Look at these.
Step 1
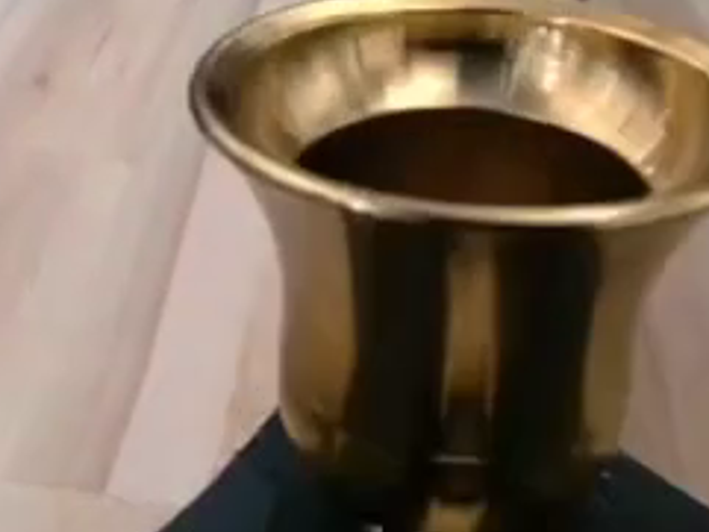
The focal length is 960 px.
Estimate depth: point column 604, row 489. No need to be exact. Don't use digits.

three inches

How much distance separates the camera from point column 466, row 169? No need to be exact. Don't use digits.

four inches

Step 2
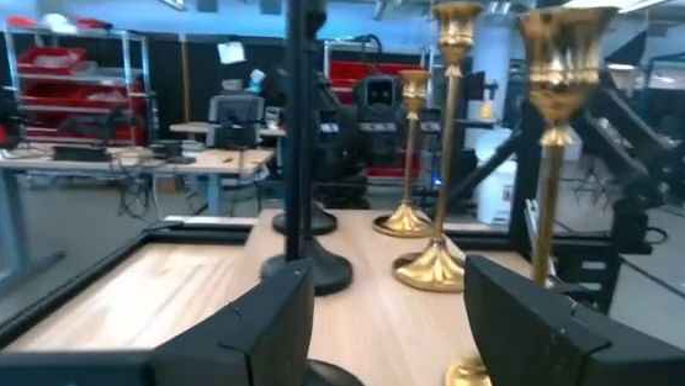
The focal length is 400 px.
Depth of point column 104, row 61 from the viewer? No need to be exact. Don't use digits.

one hundred ninety-one inches

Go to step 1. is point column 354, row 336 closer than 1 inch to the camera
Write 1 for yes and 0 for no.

0

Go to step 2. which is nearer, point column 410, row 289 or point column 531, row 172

point column 410, row 289

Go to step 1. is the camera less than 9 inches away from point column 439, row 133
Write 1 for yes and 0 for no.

1

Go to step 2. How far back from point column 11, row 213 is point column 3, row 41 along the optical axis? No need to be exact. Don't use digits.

eighty-four inches

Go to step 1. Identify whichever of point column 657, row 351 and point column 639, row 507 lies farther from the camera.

point column 657, row 351

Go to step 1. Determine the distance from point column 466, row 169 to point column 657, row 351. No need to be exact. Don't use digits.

eight inches

